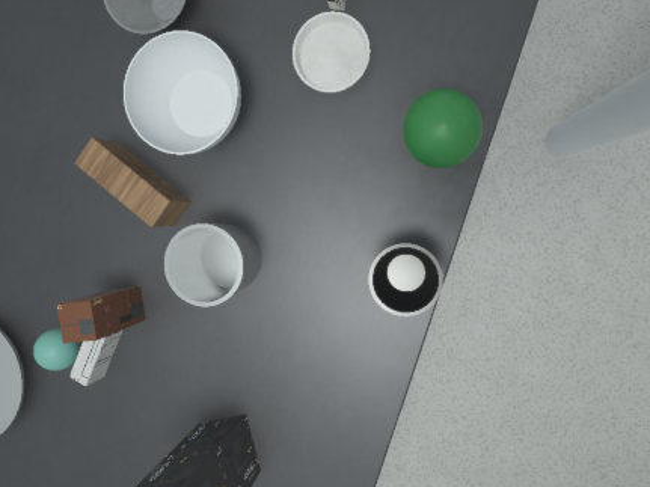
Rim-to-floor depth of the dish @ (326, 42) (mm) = 11
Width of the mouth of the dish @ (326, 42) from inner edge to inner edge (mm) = 67
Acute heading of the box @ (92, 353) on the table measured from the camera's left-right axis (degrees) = 66
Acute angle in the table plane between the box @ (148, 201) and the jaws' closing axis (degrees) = 39
